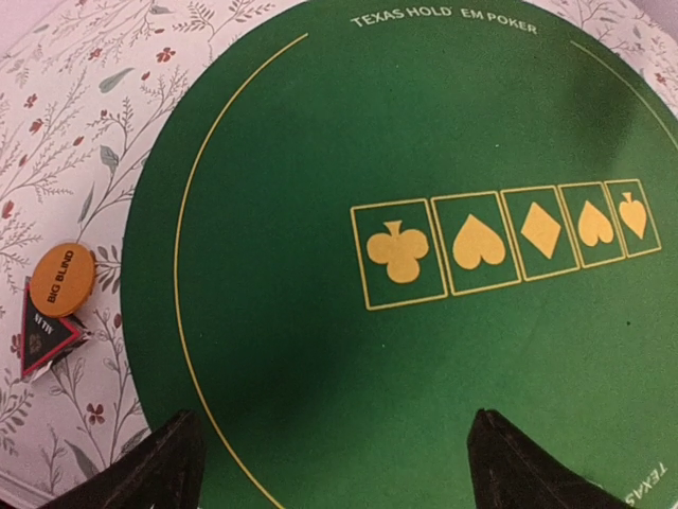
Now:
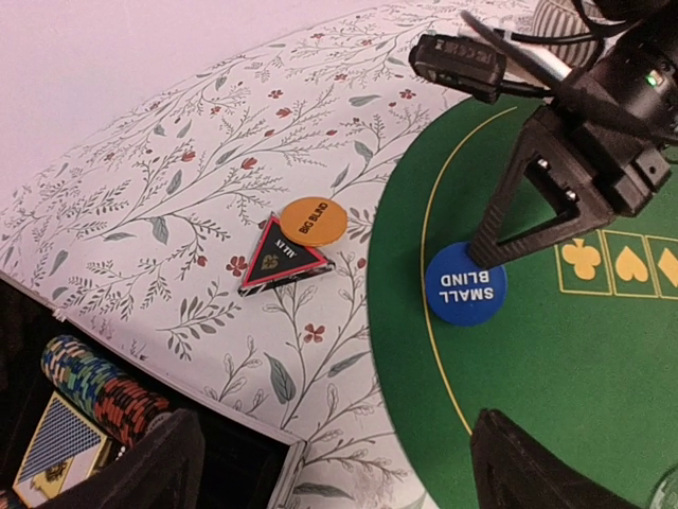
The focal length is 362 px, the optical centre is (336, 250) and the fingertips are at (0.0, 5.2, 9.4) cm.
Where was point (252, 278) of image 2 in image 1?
[27, 365]
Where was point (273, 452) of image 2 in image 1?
out of view
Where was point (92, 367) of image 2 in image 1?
out of view
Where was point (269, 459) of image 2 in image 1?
out of view
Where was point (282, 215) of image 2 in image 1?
[32, 282]
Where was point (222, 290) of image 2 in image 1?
[15, 376]
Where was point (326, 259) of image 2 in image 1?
[80, 328]
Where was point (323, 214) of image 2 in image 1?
[68, 268]
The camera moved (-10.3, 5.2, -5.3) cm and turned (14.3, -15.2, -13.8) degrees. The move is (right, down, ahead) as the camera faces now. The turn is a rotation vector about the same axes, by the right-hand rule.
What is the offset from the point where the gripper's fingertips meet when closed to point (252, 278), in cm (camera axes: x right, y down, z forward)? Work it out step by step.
Same point in image 1: (27, 365)
Lens distortion: too large to triangulate
Depth by eye ≈ 23.9 cm
Right of the camera = (x − centre x) × depth / focal length = (252 − 336) × 23.9 / 362 = -5.5 cm
Down from the camera = (y − centre y) × depth / focal length = (278 − 250) × 23.9 / 362 = 1.8 cm
From the fingertips = (right, down, depth) − fingertips = (-5.5, 1.8, 23.9) − (0.0, 5.2, 9.4) = (-5.5, -3.4, 14.5) cm
Between the fingers? no
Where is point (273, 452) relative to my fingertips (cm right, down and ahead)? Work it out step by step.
Same point in image 1: out of view, so can't triangulate
Depth by eye ≈ 15.9 cm
Right of the camera ≈ -3.1 cm
Down from the camera ≈ 10.0 cm
From the fingertips = (right, down, depth) − fingertips = (-3.1, 10.0, 15.9) − (0.0, 5.2, 9.4) = (-3.1, 4.8, 6.5) cm
Between the fingers? no
